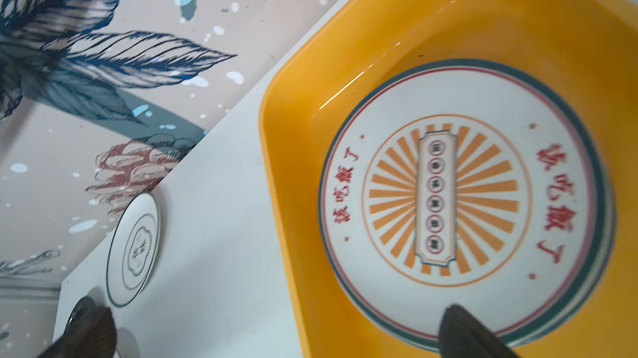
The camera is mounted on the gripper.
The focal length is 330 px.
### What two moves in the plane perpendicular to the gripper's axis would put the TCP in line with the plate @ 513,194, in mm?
It's 141 mm to the right and 30 mm down.

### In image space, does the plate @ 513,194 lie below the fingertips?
No.

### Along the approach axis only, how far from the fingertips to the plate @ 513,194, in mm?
Something like 95 mm.

